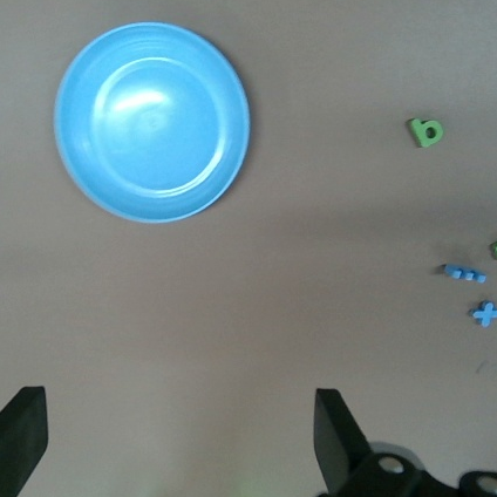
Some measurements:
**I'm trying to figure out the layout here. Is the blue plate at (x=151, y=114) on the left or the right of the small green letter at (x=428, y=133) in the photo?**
Left

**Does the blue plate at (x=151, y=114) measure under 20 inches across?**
Yep

